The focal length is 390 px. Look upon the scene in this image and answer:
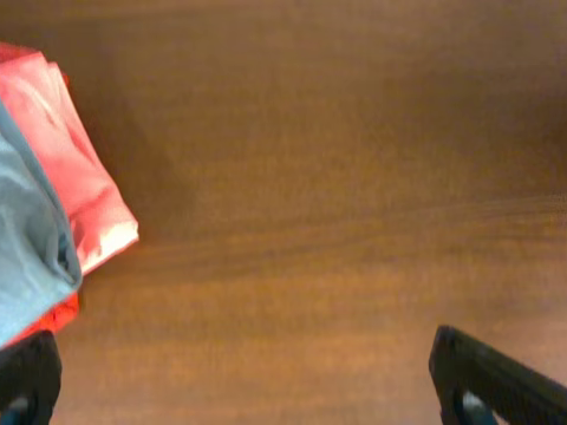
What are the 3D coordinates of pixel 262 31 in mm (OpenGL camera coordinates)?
(-21, 177, -374)

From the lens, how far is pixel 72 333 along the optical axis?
286 mm

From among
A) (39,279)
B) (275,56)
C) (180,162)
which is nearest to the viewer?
(39,279)

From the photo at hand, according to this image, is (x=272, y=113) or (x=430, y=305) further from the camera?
(x=272, y=113)

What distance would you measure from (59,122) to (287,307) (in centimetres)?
22.9

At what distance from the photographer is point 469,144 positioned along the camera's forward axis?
347 mm

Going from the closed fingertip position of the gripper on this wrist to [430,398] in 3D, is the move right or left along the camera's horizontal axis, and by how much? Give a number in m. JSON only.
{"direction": "right", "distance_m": 0.115}

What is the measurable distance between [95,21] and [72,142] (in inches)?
6.51

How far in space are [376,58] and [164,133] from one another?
0.687ft

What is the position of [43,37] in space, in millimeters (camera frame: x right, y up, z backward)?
(-243, 178, -364)

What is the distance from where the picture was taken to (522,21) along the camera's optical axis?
38.6 cm

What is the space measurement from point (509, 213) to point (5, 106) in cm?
40.3

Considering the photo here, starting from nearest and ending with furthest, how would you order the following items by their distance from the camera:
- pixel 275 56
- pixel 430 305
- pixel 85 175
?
pixel 85 175
pixel 430 305
pixel 275 56

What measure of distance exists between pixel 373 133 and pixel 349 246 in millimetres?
104

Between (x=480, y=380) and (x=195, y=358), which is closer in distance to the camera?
(x=480, y=380)

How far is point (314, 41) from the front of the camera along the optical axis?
0.372 m

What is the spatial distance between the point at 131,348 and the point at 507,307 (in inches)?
11.40

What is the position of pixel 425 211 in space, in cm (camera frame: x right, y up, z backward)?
(11.6, 0.0, -32.7)

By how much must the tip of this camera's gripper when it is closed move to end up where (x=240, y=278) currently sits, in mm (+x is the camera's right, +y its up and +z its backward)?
(-25, -18, -210)

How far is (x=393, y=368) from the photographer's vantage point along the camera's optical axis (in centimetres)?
29.1

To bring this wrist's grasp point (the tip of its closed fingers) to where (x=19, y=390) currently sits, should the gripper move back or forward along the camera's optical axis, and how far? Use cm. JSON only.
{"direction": "back", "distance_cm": 2.1}

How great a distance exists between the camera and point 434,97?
0.359 metres

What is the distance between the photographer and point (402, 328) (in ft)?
0.982

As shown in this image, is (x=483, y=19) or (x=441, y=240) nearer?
(x=441, y=240)

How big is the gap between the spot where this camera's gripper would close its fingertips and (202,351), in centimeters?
21.2

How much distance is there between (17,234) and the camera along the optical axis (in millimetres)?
209

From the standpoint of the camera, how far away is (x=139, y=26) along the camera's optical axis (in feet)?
1.218
